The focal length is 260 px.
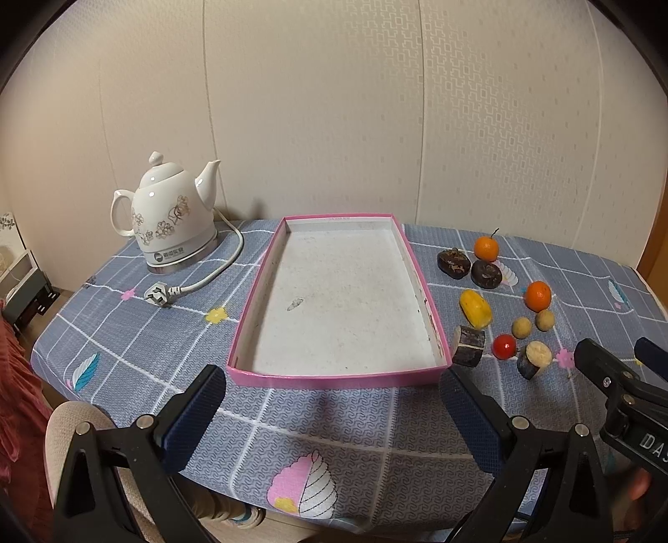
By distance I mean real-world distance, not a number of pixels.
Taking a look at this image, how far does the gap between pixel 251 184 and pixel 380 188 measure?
24.7 centimetres

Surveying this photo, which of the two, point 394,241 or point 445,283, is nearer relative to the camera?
point 445,283

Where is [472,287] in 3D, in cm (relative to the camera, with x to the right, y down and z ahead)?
(18.2, -0.4, 29.8)

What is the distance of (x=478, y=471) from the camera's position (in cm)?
13.3

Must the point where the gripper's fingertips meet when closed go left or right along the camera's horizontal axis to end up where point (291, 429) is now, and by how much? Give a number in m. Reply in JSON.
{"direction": "left", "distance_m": 0.031}

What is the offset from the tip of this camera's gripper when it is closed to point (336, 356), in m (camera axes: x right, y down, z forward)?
(0.004, 0.026, 0.101)

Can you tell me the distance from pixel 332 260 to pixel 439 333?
0.191 metres

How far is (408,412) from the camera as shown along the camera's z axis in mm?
183

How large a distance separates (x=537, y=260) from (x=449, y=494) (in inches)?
16.09

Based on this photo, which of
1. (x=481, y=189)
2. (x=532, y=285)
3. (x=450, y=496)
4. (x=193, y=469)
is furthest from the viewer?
(x=481, y=189)

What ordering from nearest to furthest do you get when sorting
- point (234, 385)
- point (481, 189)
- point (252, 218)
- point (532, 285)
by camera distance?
point (234, 385) < point (532, 285) < point (481, 189) < point (252, 218)

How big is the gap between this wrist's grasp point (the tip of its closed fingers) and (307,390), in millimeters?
93

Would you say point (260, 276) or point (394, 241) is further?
point (394, 241)

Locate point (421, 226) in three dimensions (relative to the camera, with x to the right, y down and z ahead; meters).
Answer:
(0.161, -0.115, 0.433)

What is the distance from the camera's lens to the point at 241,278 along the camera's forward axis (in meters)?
0.335

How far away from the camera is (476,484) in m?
0.125

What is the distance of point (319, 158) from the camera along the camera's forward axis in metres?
0.408

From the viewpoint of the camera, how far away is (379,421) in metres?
0.179

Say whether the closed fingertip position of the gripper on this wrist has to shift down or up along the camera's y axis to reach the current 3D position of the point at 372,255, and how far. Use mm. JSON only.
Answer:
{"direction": "up", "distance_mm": 85}

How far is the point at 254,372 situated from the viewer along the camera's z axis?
0.220 meters

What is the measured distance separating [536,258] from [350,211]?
361 millimetres

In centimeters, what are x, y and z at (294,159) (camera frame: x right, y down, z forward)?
(-6.8, -23.5, 41.5)

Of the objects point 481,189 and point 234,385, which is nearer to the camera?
point 234,385

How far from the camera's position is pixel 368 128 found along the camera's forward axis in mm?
360

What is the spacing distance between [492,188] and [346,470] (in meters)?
0.471

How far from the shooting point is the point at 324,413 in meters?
0.189

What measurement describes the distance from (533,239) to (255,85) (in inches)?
23.96
